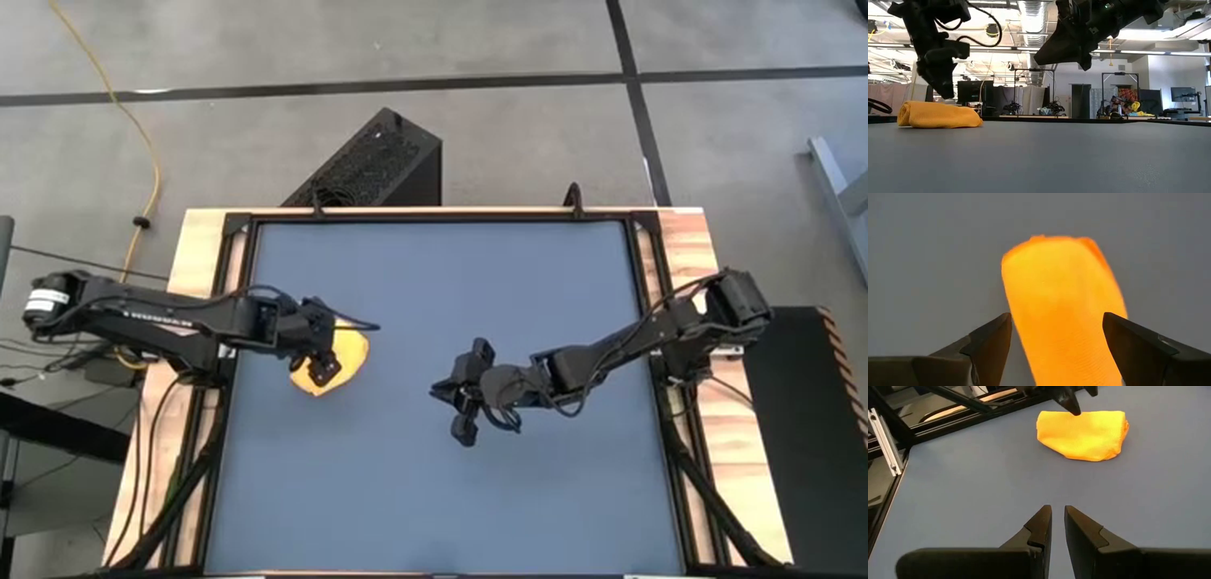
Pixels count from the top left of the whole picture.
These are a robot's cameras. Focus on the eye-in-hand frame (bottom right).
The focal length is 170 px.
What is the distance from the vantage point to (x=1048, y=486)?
0.30 metres

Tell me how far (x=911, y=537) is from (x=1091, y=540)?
0.34 meters

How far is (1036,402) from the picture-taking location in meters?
0.49

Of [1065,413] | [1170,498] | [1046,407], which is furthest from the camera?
[1046,407]

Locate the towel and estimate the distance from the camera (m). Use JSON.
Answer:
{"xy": [1083, 434], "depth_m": 0.315}

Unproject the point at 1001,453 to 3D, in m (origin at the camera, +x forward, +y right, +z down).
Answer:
(0.385, -0.086, -0.067)

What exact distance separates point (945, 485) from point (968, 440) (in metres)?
0.14

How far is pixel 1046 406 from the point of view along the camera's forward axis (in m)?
0.47

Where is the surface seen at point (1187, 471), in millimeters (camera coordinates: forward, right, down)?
(255, 218, -17)

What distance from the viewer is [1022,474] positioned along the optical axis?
0.33m

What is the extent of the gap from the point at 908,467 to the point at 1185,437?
0.60 m

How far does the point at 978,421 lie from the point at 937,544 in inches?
13.70

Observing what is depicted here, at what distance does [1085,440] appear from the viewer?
0.31 m

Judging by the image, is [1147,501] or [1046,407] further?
[1046,407]

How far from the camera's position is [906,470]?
16.71 inches

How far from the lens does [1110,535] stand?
0.224 feet

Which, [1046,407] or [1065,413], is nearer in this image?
[1065,413]

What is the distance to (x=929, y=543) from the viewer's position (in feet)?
0.93
